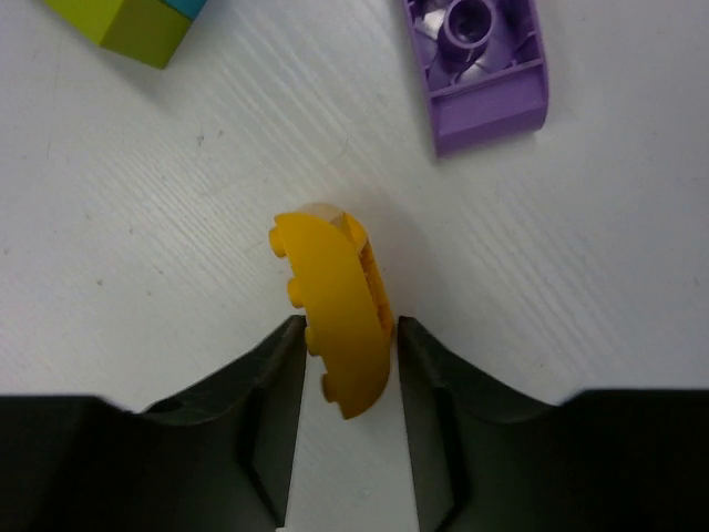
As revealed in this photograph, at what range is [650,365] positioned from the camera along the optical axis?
144 millimetres

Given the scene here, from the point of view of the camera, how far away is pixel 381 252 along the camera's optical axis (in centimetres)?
14.7

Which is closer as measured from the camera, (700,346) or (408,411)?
(408,411)

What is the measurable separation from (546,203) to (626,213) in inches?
0.96

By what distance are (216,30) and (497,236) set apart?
0.112 metres

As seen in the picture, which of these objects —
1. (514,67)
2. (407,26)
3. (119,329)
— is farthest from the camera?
(119,329)

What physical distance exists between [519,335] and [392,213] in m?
0.059

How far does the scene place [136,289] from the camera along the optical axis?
161 mm

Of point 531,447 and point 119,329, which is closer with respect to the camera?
point 531,447

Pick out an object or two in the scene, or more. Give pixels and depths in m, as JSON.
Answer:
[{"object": "curved yellow lego", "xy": [332, 316], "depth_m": 0.121}, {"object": "purple lego", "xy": [487, 78], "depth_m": 0.110}]

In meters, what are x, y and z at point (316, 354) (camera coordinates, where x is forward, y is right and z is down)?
(0.124, -0.010, 0.026)

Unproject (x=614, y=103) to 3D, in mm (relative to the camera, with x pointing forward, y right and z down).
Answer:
(129, 79, -48)

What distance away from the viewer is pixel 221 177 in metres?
0.148

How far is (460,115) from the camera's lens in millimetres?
117

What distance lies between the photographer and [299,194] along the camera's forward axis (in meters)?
0.146

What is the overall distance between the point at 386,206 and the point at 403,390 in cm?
5.8

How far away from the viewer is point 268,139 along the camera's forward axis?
14.3cm

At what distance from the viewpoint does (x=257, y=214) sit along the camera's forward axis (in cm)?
14.9
